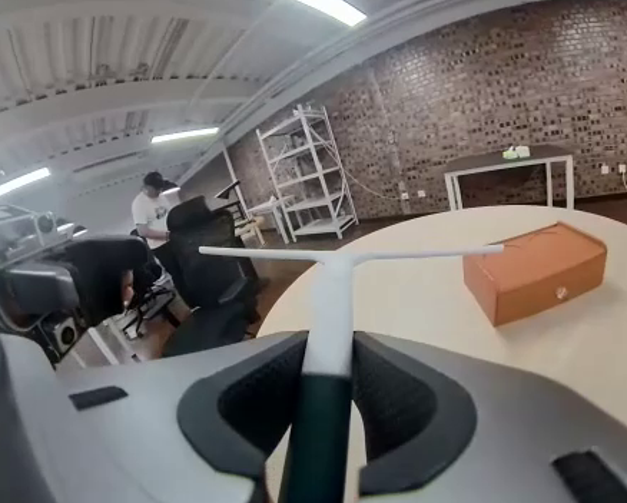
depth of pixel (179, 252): 123 cm
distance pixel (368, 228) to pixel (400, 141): 132 cm
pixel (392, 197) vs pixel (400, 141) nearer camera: pixel (400, 141)
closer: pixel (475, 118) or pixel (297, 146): pixel (475, 118)
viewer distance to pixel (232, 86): 268 cm
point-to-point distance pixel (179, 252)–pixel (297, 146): 277 cm
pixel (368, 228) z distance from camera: 311 cm
